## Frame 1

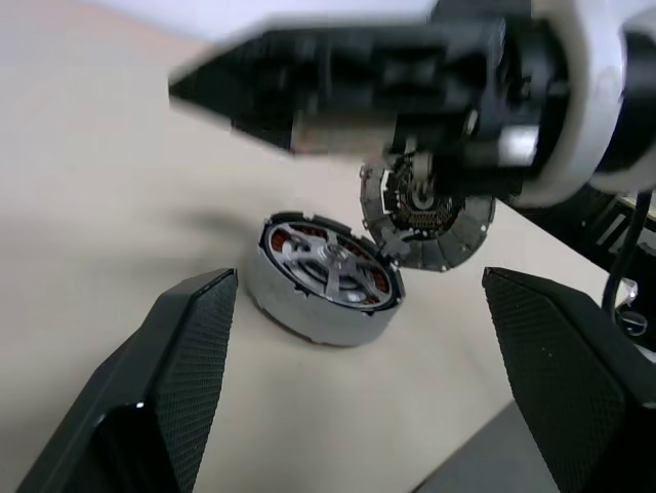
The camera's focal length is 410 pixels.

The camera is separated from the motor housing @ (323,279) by 217 millimeters.
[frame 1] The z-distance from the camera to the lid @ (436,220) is 222 millimeters.
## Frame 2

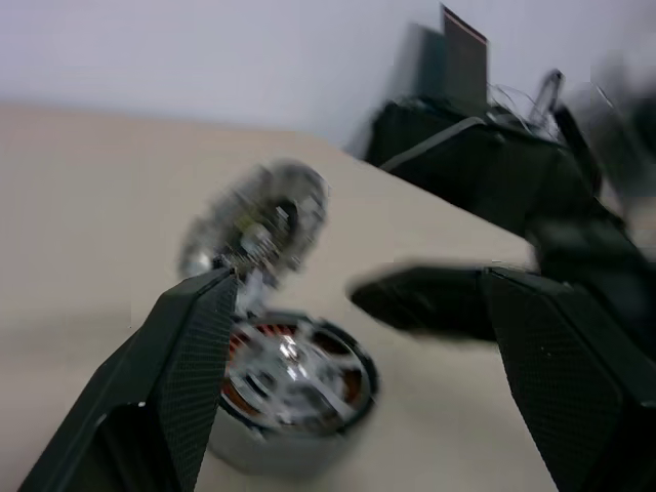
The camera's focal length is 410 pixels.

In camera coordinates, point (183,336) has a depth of 68 millimeters.
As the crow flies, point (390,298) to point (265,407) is 74 millimeters.
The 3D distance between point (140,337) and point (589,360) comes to 73 millimeters.
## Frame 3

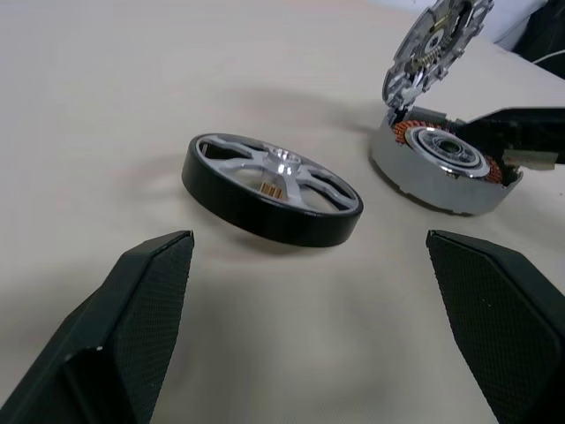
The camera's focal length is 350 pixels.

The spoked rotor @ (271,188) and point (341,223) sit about 32 millimeters from each other.
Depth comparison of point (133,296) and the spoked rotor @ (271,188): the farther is the spoked rotor @ (271,188).
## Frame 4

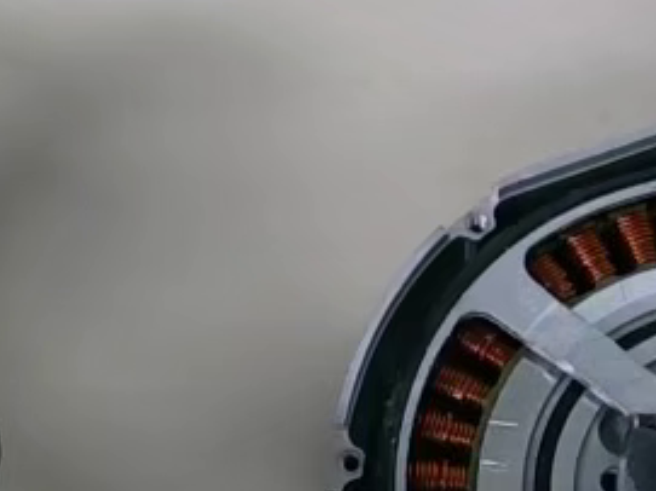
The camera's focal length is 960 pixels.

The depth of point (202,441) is 149 millimeters.
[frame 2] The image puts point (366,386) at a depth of 204 millimeters.
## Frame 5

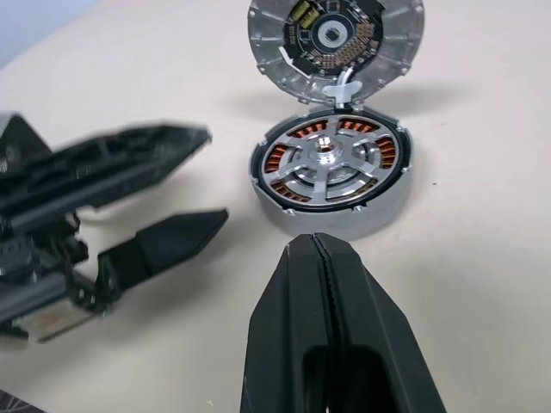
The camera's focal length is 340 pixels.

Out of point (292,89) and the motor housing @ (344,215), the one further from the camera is point (292,89).
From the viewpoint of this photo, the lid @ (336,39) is 187 millimeters away.
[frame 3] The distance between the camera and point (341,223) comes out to 142 millimeters.
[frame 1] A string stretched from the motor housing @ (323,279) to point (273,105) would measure 127 millimeters.
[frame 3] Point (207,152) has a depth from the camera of 162 millimeters.
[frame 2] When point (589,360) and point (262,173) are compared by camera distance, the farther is point (262,173).
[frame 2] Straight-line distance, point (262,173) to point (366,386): 117 millimeters.
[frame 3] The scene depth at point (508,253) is 75 millimeters.
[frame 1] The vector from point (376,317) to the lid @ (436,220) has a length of 63 millimeters.
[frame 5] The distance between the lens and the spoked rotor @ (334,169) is 191 millimeters.
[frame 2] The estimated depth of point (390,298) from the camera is 168 millimeters.
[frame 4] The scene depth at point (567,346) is 106 millimeters.
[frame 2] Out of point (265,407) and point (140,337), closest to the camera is point (140,337).
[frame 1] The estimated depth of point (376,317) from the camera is 210 millimeters.
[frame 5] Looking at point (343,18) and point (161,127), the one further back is point (343,18).
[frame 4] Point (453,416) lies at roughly 109 millimeters from the camera.
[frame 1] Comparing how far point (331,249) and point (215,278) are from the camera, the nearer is point (215,278).
